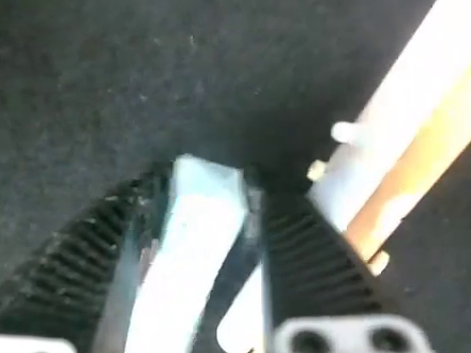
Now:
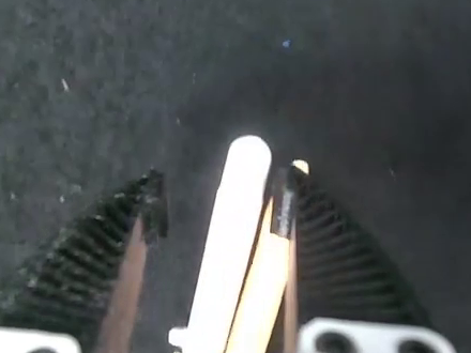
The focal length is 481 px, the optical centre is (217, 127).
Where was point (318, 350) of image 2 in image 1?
on the gripper
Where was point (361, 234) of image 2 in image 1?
on the gripper
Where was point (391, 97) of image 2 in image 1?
out of view
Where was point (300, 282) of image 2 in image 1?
on the gripper
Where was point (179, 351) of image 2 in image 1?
[337, 145]
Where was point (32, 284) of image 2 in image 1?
on the gripper
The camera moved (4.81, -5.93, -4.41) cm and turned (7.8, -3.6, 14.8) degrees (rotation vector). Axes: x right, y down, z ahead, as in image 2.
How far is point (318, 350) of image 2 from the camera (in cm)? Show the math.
Same point in image 1: it moves with the camera, so can't triangulate
Estimated depth: about 7.5 cm
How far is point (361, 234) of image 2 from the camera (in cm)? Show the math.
Same point in image 1: it moves with the camera, so can't triangulate
Estimated depth: about 10.5 cm
